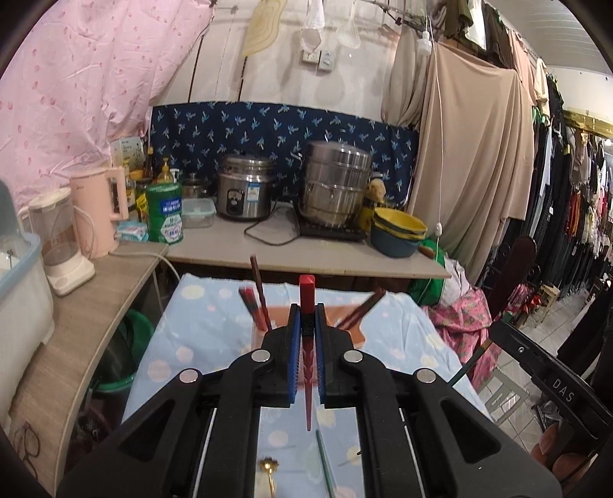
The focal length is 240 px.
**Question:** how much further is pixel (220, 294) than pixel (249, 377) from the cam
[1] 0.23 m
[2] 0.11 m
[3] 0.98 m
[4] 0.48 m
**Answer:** 4

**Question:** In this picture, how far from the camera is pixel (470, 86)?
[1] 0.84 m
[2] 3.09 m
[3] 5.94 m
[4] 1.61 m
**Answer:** 1

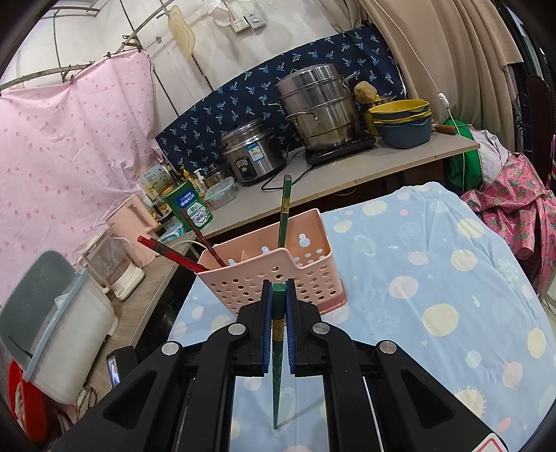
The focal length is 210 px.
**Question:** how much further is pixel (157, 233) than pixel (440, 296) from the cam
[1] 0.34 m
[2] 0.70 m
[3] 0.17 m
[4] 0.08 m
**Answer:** 2

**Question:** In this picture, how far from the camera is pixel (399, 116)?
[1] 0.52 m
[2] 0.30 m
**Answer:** 1

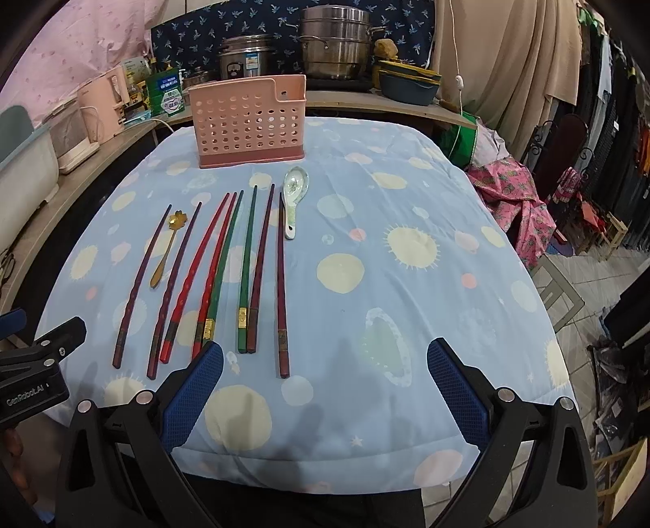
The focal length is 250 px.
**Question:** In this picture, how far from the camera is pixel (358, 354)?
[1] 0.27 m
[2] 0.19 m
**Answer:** 2

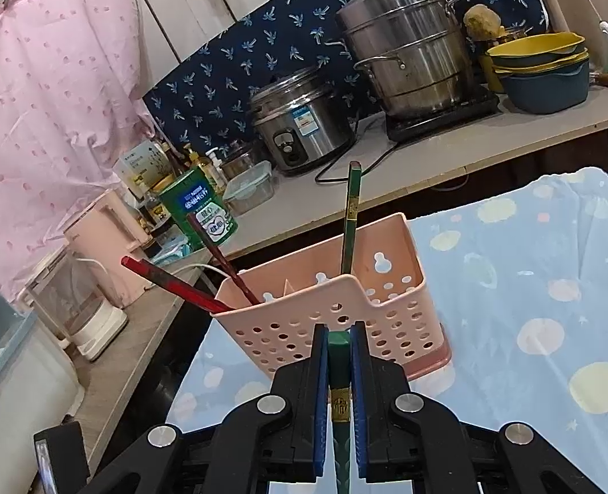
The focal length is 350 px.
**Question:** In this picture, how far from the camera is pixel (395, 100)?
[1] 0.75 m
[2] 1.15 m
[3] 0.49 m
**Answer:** 1

